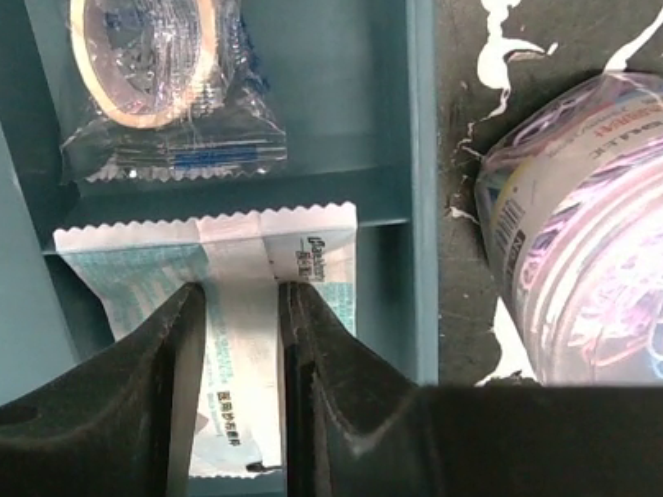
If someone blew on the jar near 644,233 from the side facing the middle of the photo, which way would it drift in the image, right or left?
right
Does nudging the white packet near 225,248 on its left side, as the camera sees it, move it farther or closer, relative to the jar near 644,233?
closer
